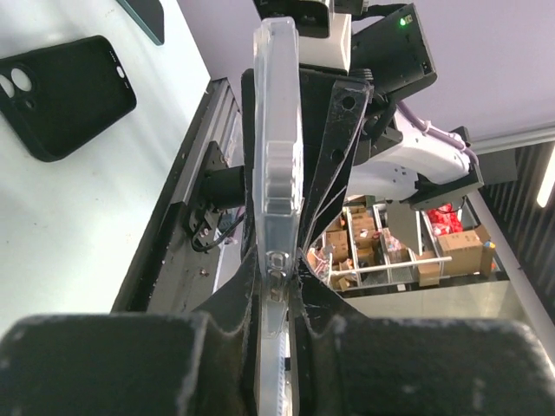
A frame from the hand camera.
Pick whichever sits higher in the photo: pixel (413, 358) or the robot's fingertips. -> the robot's fingertips
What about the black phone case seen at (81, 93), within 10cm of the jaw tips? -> no
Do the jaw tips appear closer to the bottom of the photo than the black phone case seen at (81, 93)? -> yes
